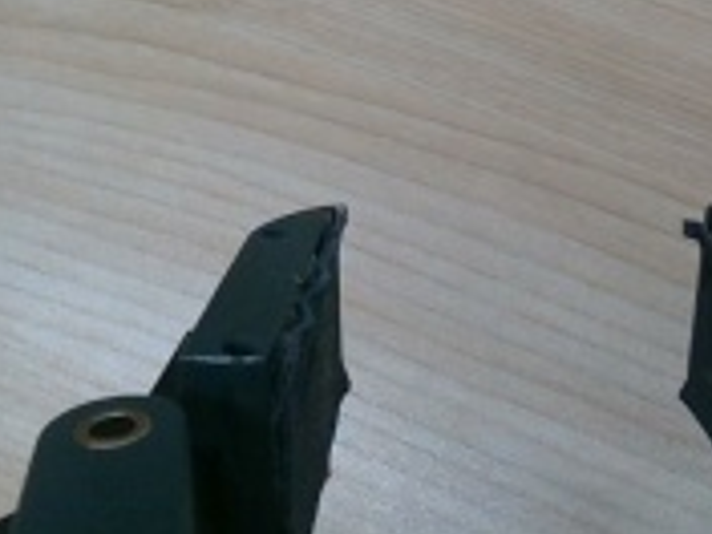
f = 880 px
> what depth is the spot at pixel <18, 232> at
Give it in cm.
Approximately 18.8 cm.
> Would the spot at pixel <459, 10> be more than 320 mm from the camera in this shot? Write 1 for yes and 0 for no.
0
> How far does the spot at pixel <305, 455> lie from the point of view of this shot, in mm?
Approximately 84 mm.
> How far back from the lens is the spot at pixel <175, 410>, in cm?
Approximately 7.4 cm.
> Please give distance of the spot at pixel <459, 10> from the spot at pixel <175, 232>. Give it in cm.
Approximately 8.5 cm.
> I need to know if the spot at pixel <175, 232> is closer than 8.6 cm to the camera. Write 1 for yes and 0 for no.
0
